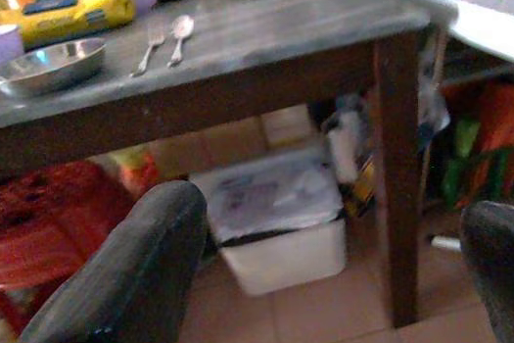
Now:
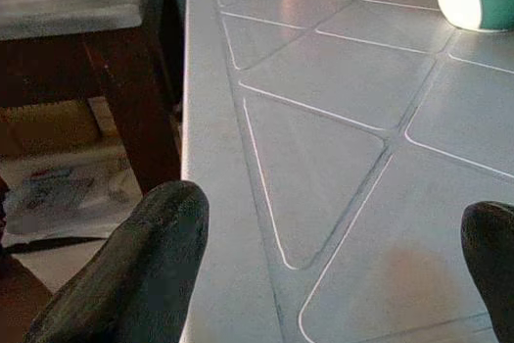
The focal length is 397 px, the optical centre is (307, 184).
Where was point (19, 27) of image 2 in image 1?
[339, 37]
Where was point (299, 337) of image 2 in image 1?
out of view
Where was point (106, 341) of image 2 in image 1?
on the gripper
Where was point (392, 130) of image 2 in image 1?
out of view
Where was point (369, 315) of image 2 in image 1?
out of view
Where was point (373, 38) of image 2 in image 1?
out of view
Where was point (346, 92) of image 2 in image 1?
out of view
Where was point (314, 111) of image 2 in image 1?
out of view
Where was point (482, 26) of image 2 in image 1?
out of view
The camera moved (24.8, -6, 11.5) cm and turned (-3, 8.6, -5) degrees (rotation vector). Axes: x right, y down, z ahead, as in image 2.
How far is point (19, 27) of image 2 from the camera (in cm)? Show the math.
In image 1: (339, 37)
Lens distortion: small
Corrected for the turn = (339, 37) rotated by (3, -8.6, 5) degrees = (293, 14)
Parallax in x = 293 - 19 = 274 px
Pixels from centre = 293 - 307 = -14 px
Depth = (focal length × move right - pixels from centre × move ahead) / parallax = (397 × 24.8 - (-14) × 11.5) / 274 = (9845.6 - (-161)) / 274 = 10006.6 / 274 = 36.5 cm
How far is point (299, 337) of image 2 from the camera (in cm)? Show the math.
In image 1: out of view, so can't triangulate
Depth by eye ≈ 10.8 cm
